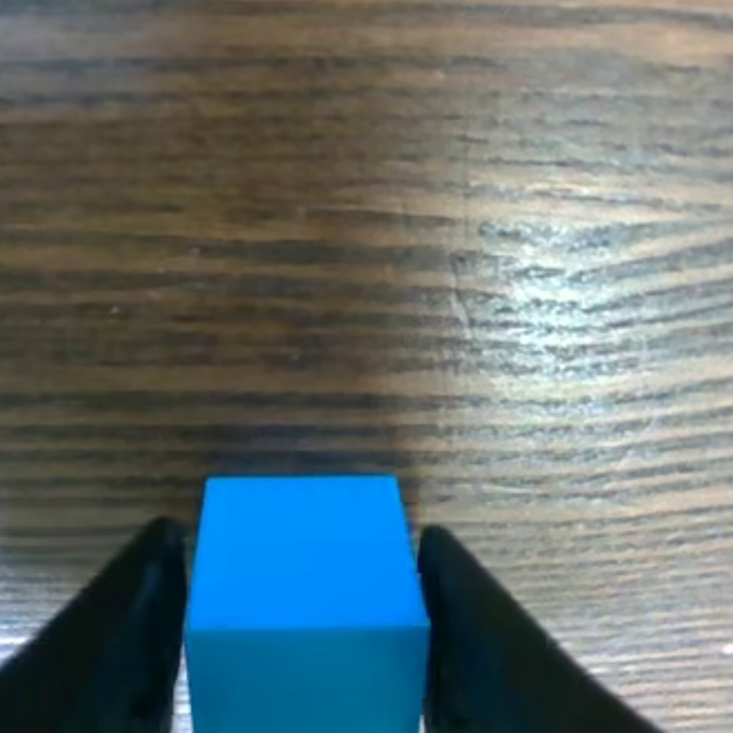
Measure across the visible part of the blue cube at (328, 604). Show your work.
Actual span ≈ 2.4 cm
Edges: (189, 604), (423, 604)
Span in the image = 423 - 189 = 234 px
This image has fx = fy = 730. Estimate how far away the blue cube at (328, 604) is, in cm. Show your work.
Depth = focal length · actual span / span in the image = 730 · 2.4 / 234 = 7.5 cm
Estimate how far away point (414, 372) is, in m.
0.09
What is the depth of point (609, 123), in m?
0.08
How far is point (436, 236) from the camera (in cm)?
8.4
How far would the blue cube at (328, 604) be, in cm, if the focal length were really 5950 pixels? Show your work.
Depth = focal length · actual span / span in the image = 5950 · 2.4 / 234 = 61.0 cm
